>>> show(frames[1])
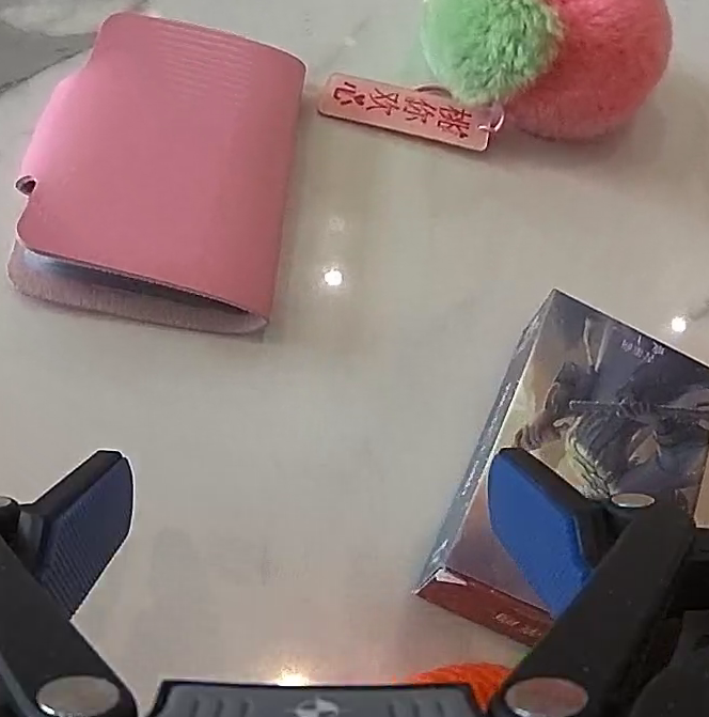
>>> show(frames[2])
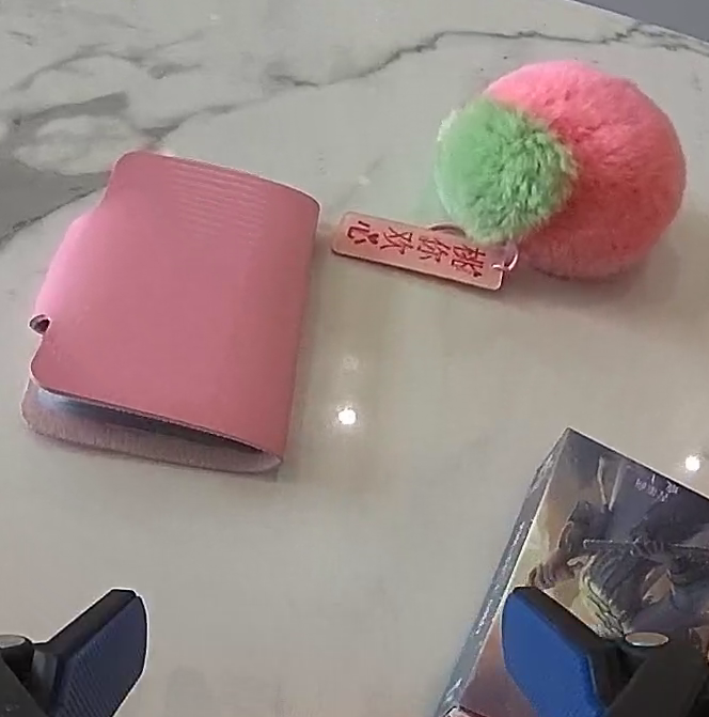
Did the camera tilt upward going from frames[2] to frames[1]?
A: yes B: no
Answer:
B
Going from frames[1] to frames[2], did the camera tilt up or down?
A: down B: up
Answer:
B
